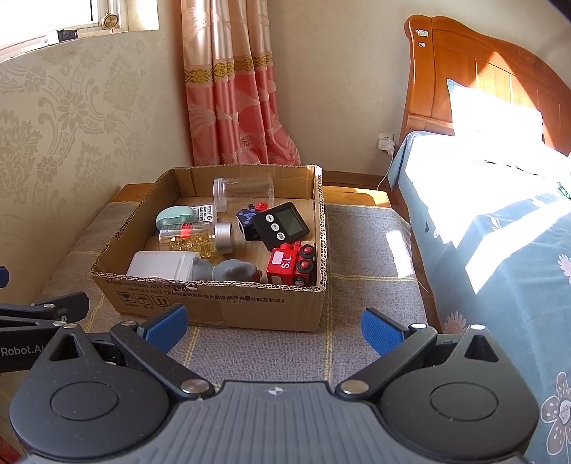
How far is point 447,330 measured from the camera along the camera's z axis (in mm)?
662

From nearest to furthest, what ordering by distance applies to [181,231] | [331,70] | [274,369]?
1. [274,369]
2. [181,231]
3. [331,70]

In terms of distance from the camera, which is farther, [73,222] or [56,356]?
[73,222]

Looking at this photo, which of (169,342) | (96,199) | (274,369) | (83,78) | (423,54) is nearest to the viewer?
(169,342)

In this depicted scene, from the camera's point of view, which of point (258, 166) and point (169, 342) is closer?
point (169, 342)

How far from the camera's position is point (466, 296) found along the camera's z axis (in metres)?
0.610

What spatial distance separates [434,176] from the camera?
2.936 feet

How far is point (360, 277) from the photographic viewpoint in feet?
1.114

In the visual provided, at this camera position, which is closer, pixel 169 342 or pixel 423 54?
pixel 169 342

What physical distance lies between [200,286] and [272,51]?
1300mm

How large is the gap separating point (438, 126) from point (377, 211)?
993 millimetres

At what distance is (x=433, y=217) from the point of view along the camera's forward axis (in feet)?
2.866

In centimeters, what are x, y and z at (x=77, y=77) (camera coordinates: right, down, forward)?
(-37.8, -29.3, 32.4)

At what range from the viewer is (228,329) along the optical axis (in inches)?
11.04

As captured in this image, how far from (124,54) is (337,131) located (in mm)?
1158

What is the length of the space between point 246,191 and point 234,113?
0.598 m

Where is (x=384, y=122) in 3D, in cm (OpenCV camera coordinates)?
(54.5, -60.7, 133.2)

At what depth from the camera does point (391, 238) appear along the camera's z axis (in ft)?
1.296

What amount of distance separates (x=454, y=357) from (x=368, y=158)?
5.100 feet

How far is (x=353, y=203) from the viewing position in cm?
46.7

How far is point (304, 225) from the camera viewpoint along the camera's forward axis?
0.370 metres

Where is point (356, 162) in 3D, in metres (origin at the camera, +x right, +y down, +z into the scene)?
(0.410, -0.406, 1.502)

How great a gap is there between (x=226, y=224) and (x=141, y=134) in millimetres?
477
